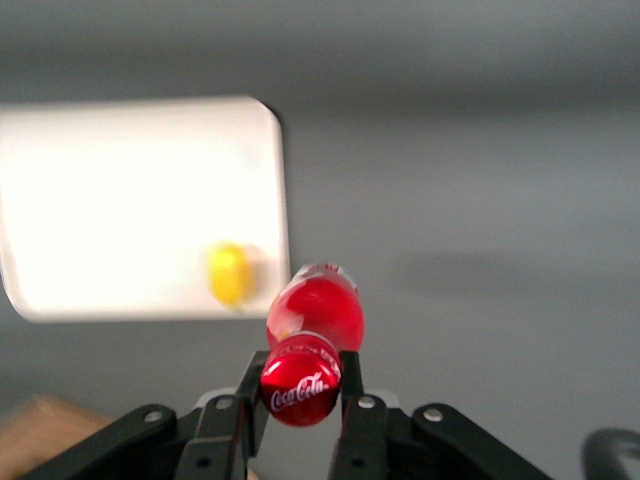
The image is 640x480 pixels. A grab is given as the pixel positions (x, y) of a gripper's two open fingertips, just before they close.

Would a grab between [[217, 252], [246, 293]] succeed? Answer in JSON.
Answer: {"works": false, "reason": "too_narrow"}

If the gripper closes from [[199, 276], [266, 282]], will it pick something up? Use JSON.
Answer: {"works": true}

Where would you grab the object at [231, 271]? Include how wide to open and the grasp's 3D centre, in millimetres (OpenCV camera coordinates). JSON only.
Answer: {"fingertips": [[207, 272], [257, 273]], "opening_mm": 63, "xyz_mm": [-113, 40, 473]}

